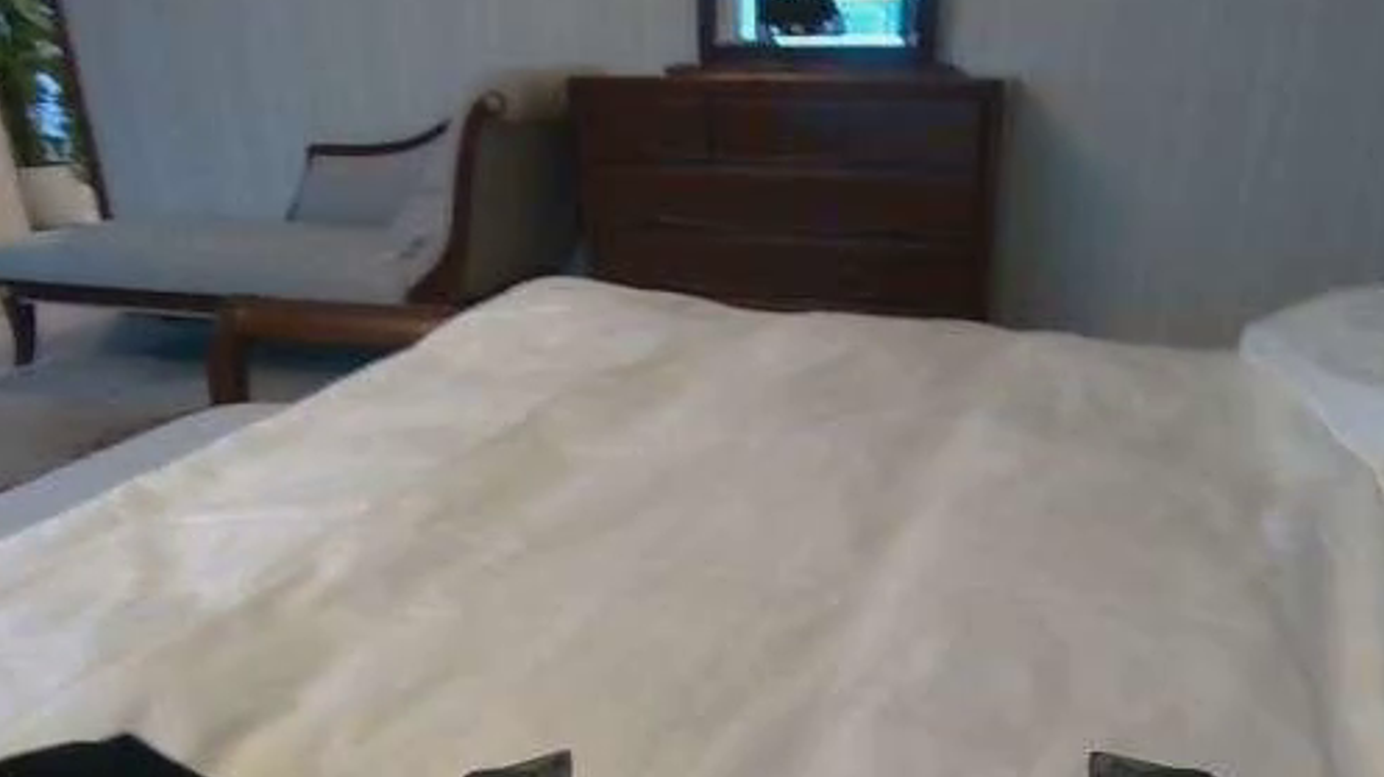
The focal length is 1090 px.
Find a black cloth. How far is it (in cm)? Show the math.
Position in the image: (797, 12)
Edge pixels: (767, 11), (836, 11)
Size in the image = 836 − 767 = 69 px
Actual size ≈ 20.3 cm
Distance = focal length × actual size / size in the image = 1090 × 20.3 / 69 = 320.7 cm
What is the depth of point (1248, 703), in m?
0.596
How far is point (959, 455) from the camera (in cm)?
94.7
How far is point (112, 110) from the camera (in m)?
3.867
